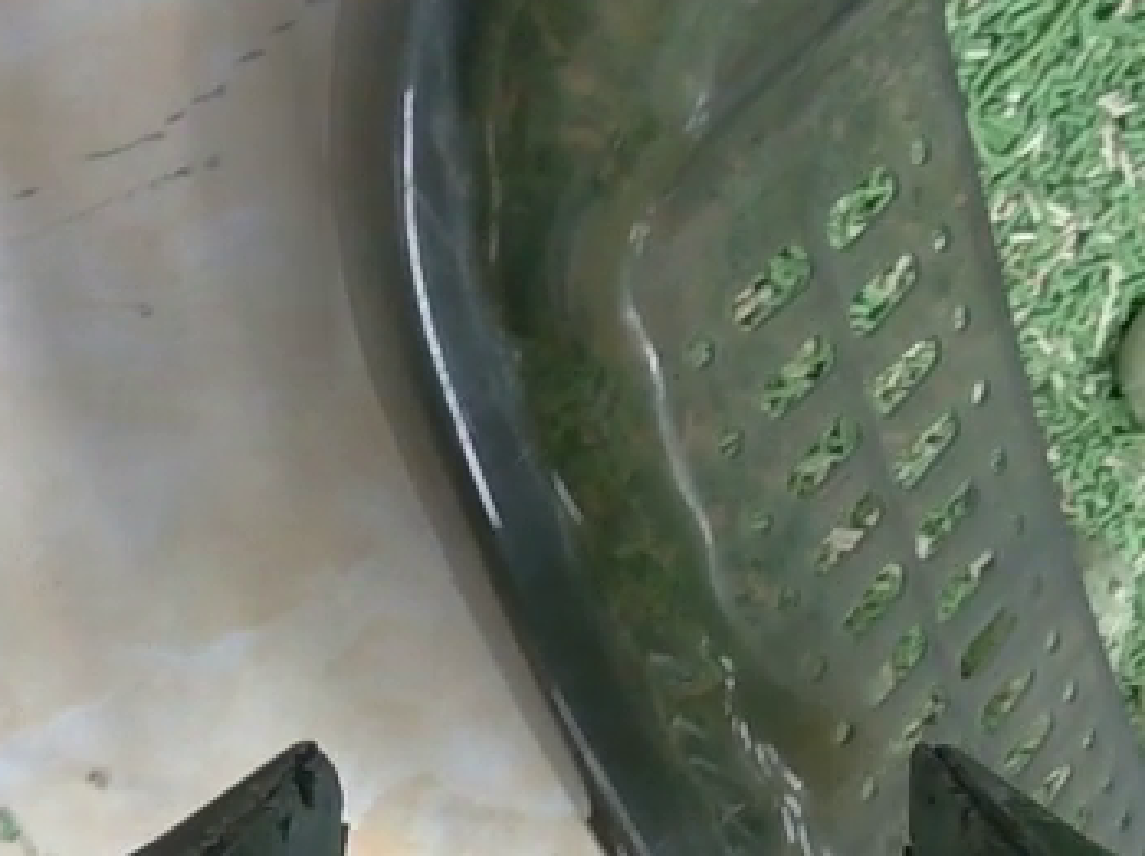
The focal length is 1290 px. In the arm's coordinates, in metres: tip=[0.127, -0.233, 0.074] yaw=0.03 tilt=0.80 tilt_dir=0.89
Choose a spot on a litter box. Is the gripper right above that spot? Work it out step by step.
Litter box: pixel (677, 270)
Spot straight below the gripper: (625, 773)
Gap right in the picture ≈ -0.001 m
Gap up in the picture ≈ 0.057 m
Picture right, in the arm's axes = (cos(yaw), sin(yaw)) = (cos(0.03), sin(0.03)) = (1.000, 0.030)
Picture up, in the arm's axes = (-sin(yaw), cos(yaw)) = (-0.030, 1.000)
Move = gap right × picture right + gap up × picture up = -0.001 × (1.000, 0.030) + 0.057 × (-0.030, 1.000) = (-0.003, 0.057) m
Goal = tip + move = (0.127, -0.233) + (-0.003, 0.057) = (0.124, -0.176) m
Distance to move = √((-0.003)² + 0.057²) = 0.057 m
Lined up (within 0.02 m)? 0.057 ≥ 0.02, so no
